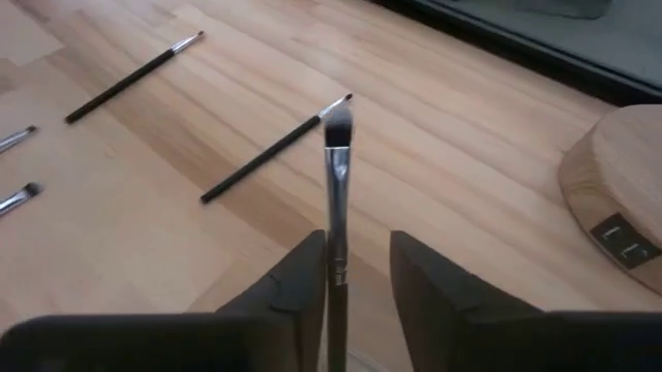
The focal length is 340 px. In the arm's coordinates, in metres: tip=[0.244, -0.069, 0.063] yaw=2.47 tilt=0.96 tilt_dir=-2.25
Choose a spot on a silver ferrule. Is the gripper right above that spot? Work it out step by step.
Silver ferrule: at (184, 42)
Where the gripper would land: (346, 311)
Gap right in the picture ~ -0.144 m
Gap up in the picture ~ 0.239 m
Picture right, in the arm's axes = (cos(yaw), sin(yaw)) = (cos(2.47), sin(2.47)) = (-0.783, 0.622)
Picture up, in the arm's axes = (-sin(yaw), cos(yaw)) = (-0.622, -0.783)
Move = gap right * picture right + gap up * picture up = -0.144 * (-0.783, 0.622) + 0.239 * (-0.622, -0.783) = (-0.036, -0.277) m
New position = tip + move = (0.244, -0.069) + (-0.036, -0.277) = (0.208, -0.346) m
Length of the move = sqrt((-0.036)**2 + (-0.277)**2) = 0.279 m
Lined up (within 0.02 m)? 0.279 >= 0.02, so no
